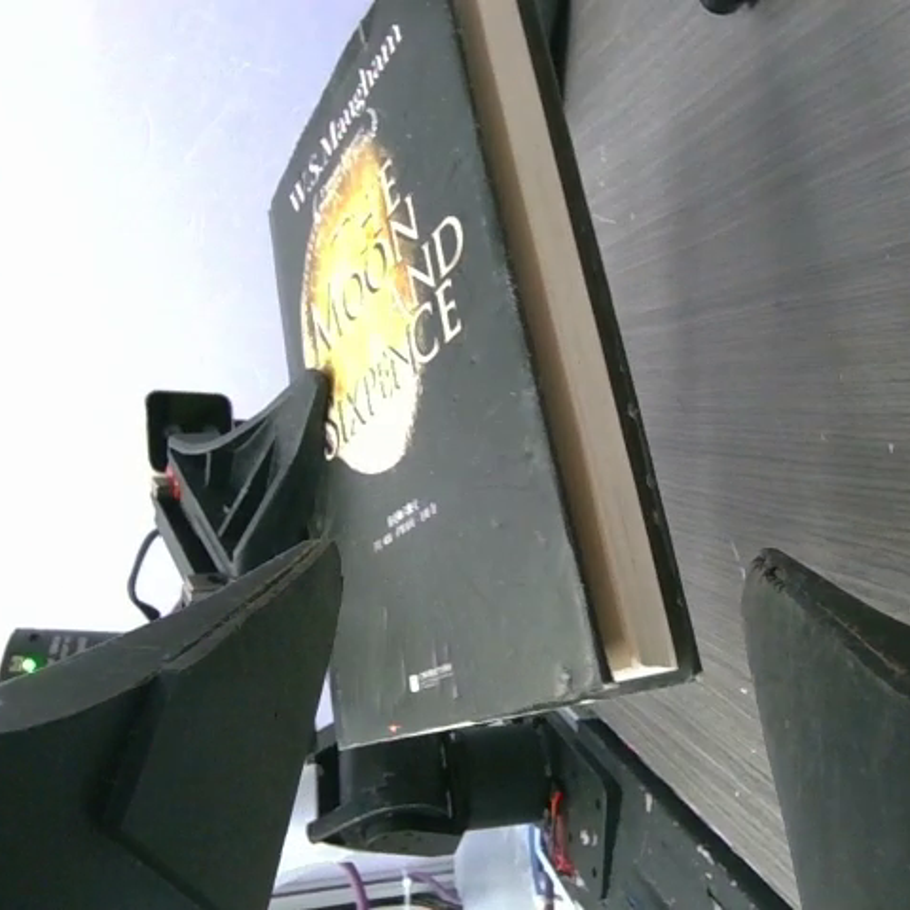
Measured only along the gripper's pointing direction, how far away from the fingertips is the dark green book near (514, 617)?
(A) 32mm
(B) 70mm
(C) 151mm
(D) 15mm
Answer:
D
